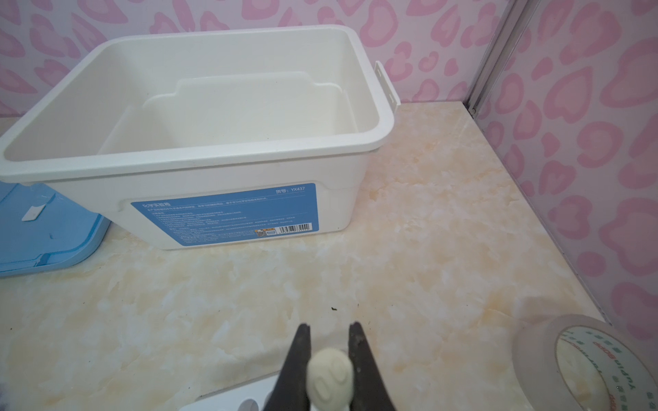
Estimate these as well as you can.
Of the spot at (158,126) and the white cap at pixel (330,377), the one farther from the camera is the spot at (158,126).
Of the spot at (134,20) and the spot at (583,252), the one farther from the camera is the spot at (134,20).
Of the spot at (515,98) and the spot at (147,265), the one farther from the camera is the spot at (515,98).
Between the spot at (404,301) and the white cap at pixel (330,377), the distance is 0.242 m.
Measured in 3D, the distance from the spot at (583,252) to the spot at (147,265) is 0.626 m.
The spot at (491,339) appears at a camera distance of 0.258 m.
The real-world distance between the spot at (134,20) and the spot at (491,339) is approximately 0.722 m.
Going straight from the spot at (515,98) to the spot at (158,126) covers 0.642 m.
